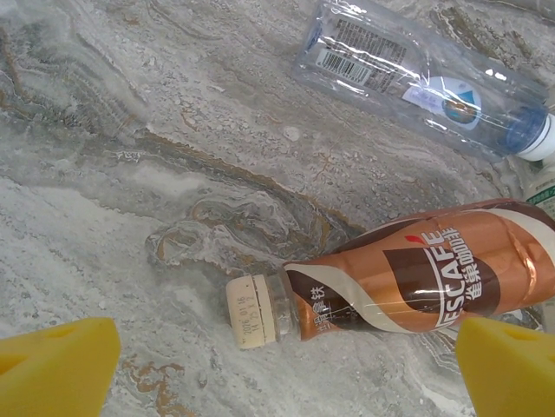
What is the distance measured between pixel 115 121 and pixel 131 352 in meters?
0.121

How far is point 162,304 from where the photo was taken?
0.167 meters

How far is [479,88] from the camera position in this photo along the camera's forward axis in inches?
8.08

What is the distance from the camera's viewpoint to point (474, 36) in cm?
29.1

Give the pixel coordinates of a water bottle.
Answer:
(416, 78)

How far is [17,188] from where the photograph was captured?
0.165 metres

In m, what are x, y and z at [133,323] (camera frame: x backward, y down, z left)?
(-0.161, 0.055, 0.071)

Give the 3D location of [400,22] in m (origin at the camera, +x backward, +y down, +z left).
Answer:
(-0.192, -0.106, -0.067)

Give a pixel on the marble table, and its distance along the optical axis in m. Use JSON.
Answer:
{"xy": [130, 174], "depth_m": 0.181}

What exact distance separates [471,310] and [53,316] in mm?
191

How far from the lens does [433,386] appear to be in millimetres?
191

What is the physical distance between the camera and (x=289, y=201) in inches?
7.89

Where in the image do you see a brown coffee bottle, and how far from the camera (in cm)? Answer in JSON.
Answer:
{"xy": [408, 278], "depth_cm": 14.9}

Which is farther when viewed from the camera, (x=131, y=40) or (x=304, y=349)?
(x=131, y=40)

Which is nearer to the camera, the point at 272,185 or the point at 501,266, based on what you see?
the point at 501,266

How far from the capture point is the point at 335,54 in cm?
18.7

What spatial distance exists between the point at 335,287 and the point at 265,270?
0.153 feet

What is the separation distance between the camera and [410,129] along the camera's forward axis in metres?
0.238

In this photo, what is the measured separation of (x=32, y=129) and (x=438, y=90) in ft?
0.737
